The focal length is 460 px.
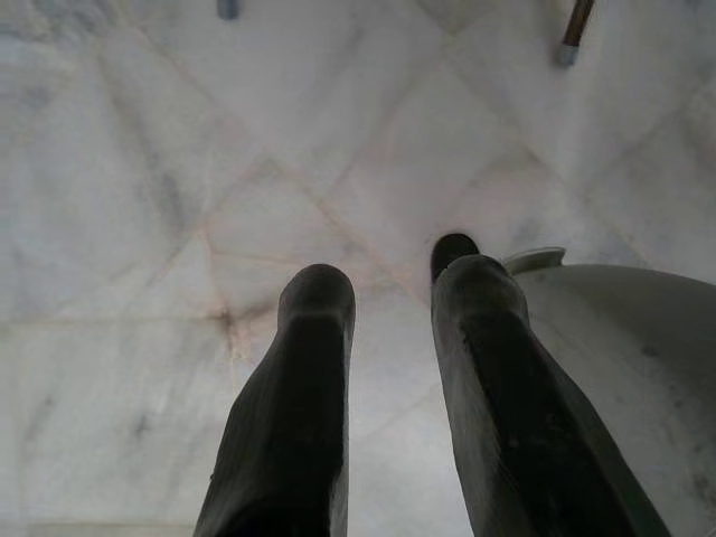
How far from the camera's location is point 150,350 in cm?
62.5

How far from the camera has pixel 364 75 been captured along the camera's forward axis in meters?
0.570

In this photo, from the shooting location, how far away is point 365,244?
0.585 metres

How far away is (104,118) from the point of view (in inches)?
23.85

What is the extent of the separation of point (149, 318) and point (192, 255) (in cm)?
10.8

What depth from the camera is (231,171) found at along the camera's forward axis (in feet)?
1.954

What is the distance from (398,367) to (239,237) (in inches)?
10.54

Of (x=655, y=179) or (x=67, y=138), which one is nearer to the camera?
(x=655, y=179)

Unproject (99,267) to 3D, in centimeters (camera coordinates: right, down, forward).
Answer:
(-36.0, 0.1, 62.4)

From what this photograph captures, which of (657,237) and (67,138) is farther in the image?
(67,138)

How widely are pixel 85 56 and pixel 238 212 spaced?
0.953 ft

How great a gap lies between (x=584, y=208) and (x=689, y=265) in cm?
14.5

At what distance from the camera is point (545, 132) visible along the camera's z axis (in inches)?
22.01

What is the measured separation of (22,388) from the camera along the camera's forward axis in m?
0.646

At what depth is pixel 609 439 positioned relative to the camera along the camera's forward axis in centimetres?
6.5

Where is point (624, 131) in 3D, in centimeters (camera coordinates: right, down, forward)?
(32.1, -16.6, 55.4)

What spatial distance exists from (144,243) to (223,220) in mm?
115

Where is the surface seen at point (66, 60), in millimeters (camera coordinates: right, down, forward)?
(-392, -274, 604)

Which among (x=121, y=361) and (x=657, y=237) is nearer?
(x=657, y=237)

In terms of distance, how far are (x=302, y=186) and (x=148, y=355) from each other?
0.315 m

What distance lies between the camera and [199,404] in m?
0.623
